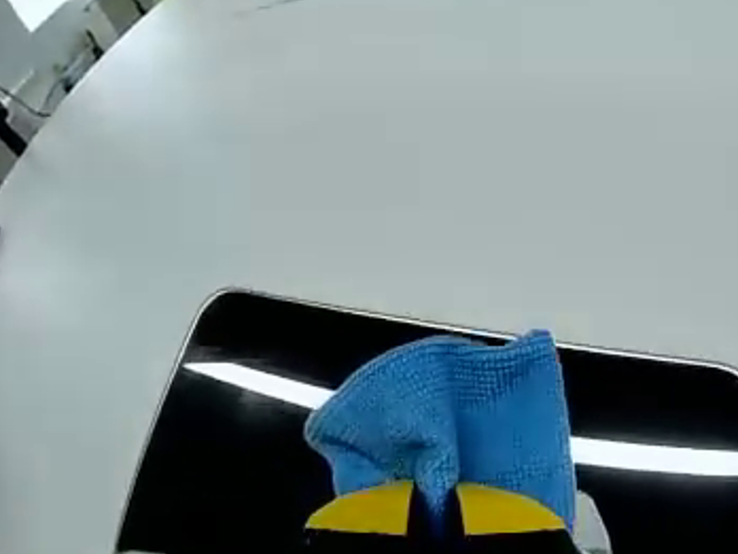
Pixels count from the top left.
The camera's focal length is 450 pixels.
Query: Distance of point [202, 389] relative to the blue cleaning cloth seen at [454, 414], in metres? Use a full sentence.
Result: As the crow flies, the blue cleaning cloth seen at [454, 414] to point [202, 389] is 0.118 metres.
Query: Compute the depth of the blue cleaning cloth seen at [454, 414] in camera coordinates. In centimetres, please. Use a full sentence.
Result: Looking through the camera, the blue cleaning cloth seen at [454, 414] is about 11.3 centimetres away.
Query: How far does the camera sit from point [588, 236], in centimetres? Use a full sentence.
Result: Looking through the camera, point [588, 236] is about 16.2 centimetres away.
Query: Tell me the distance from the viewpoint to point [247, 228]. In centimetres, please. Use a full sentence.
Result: The estimated depth of point [247, 228] from the camera is 23.0 centimetres.
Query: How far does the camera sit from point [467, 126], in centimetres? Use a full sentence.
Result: The estimated depth of point [467, 126] from the camera is 21.5 centimetres.
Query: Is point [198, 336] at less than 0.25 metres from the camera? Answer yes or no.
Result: yes
